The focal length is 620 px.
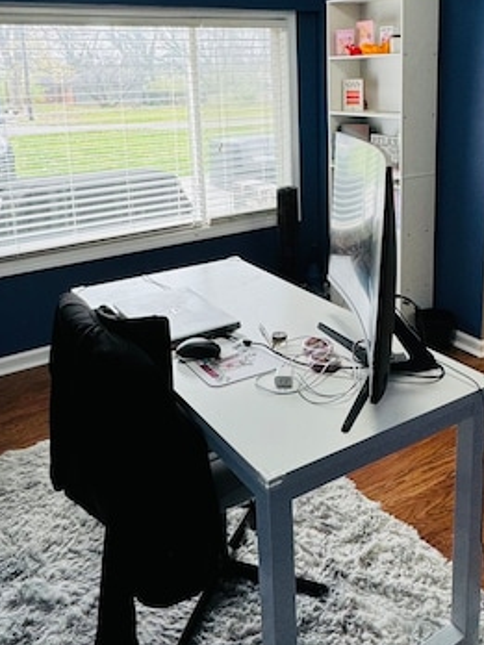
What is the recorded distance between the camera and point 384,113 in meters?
3.19

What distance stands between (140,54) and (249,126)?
2.68 feet

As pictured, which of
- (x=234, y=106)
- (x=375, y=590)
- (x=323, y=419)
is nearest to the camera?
(x=323, y=419)

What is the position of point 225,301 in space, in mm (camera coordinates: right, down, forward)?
(-46, -99, 2112)

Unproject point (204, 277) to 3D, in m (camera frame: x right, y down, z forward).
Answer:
(-0.13, -0.20, 2.34)

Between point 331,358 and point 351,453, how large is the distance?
15.5 inches

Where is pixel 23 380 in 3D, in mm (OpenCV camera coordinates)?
(-1091, 240, 3365)

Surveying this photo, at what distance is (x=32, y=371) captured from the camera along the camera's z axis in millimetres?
3452

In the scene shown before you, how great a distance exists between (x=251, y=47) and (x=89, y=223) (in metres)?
1.44

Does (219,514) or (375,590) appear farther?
(375,590)

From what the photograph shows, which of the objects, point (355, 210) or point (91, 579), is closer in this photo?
point (355, 210)

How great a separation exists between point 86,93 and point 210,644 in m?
2.55

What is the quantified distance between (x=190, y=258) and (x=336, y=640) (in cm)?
236

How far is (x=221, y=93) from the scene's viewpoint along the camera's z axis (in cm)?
354

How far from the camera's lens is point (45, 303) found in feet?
11.2

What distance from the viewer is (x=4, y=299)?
10.9 ft

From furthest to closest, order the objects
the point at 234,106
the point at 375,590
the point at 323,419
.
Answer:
1. the point at 234,106
2. the point at 375,590
3. the point at 323,419

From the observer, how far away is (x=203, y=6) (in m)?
3.26

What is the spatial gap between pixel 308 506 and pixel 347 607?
45 centimetres

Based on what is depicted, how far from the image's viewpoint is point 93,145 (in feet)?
10.8

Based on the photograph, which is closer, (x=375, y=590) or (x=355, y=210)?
(x=355, y=210)

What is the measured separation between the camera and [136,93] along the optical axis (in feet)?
10.8

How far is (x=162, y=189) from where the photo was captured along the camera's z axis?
3576 millimetres
